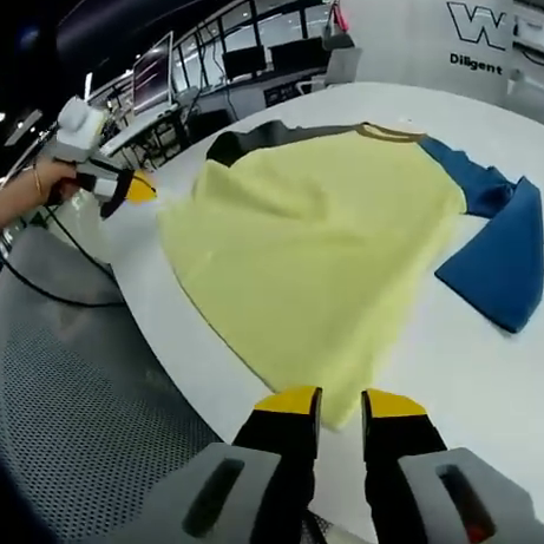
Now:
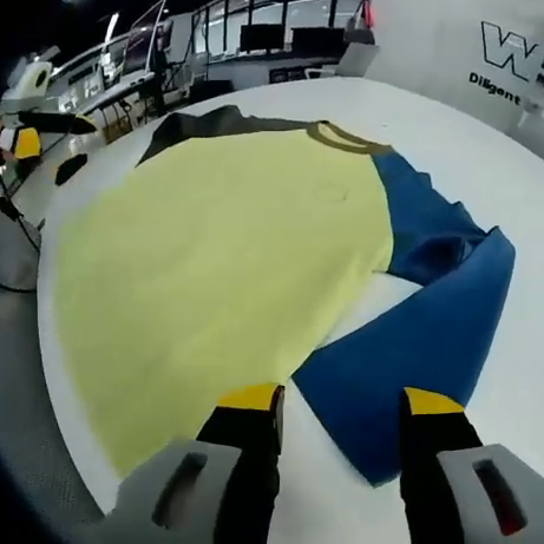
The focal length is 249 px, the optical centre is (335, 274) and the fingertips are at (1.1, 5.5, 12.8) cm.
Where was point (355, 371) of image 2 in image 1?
[474, 269]
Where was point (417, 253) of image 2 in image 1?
[480, 198]
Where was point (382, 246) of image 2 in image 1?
[459, 196]
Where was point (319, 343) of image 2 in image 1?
[441, 261]
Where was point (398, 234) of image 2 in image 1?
[465, 189]
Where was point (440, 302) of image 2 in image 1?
[506, 225]
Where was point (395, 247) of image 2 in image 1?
[466, 196]
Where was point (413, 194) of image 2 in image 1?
[459, 165]
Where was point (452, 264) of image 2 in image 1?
[505, 202]
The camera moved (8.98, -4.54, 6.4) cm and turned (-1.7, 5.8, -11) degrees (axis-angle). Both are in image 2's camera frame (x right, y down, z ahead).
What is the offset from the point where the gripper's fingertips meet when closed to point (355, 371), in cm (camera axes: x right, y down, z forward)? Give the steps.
Same point in image 1: (474, 269)
Lens distortion: too large to triangulate
Estimated depth ≈ 13.8 cm
Right of the camera ≈ 1.2 cm
Down from the camera ≈ 5.7 cm
From the fingertips = (right, down, depth) - fingertips = (1.2, 5.7, 13.8) - (1.1, 5.5, 12.8) = (0.1, 0.2, 1.0) cm
If I closed now, would that point be between the fingertips? maybe
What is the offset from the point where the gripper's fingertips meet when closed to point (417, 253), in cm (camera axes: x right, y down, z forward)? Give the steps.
Same point in image 1: (480, 198)
Lens distortion: too large to triangulate
Estimated depth ≈ 19.2 cm
Right of the camera ≈ 6.5 cm
Down from the camera ≈ -1.7 cm
From the fingertips = (right, down, depth) - fingertips = (6.5, -1.7, 19.2) - (1.1, 5.5, 12.8) = (5.4, -7.2, 6.4) cm
If I closed now, would that point be between the fingertips? no
